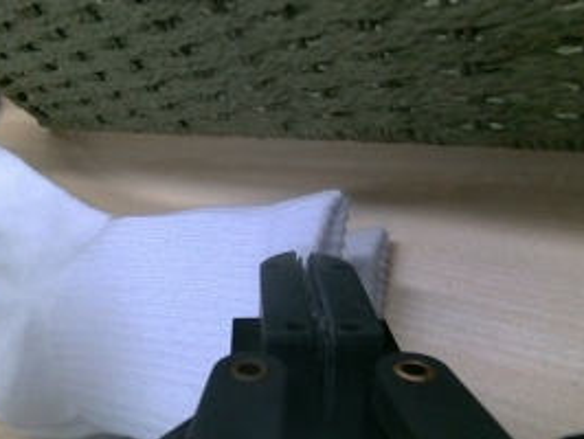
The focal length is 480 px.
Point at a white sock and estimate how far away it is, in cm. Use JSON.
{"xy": [75, 301], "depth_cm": 18.0}
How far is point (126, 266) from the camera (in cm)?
17.9
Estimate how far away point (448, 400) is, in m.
0.06
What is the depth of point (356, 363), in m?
0.08
